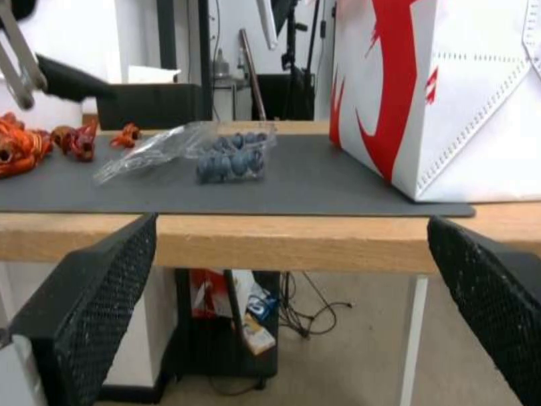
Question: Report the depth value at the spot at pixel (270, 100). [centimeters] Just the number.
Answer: 284.9

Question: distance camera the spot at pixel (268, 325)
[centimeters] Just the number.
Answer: 135.2

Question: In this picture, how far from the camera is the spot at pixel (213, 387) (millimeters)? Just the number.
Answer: 1211

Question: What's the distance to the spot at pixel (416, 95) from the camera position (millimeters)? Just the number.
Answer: 283

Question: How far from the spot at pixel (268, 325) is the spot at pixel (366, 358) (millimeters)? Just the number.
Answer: 420

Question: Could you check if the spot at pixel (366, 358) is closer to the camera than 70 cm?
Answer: No

